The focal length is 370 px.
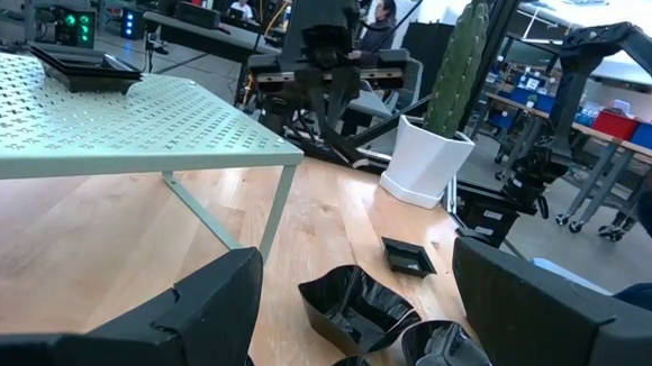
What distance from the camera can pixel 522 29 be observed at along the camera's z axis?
3833 millimetres

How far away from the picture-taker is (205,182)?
0.52 m

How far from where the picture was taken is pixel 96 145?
217mm

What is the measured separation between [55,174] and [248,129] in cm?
16.9

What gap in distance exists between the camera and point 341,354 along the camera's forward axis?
1.015 feet

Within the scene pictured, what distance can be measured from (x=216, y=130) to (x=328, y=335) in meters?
0.20

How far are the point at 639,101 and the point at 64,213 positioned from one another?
405.3 cm

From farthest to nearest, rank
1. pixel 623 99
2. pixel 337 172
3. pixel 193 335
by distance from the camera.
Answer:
pixel 623 99 > pixel 337 172 > pixel 193 335

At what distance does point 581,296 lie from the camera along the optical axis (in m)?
0.07

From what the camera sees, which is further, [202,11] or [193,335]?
[202,11]

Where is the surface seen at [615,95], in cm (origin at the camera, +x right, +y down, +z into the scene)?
(260.9, -78.5, 329.0)

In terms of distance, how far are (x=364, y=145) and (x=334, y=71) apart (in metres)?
0.43

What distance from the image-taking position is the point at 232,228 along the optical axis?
43.7 cm

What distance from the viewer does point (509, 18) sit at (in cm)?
71.3

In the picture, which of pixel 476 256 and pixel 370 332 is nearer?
pixel 476 256

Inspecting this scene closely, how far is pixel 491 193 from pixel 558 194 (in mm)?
3572

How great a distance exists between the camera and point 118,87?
1.037 feet

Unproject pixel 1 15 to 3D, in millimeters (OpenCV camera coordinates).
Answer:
(-2967, -1537, 3283)

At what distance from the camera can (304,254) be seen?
433 millimetres

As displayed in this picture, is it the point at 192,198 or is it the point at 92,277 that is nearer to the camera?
the point at 92,277

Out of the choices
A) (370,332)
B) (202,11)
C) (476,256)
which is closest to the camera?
(476,256)

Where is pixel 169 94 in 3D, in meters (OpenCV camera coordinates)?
(-0.157, -0.088, 0.361)

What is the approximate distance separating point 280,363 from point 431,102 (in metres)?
0.55
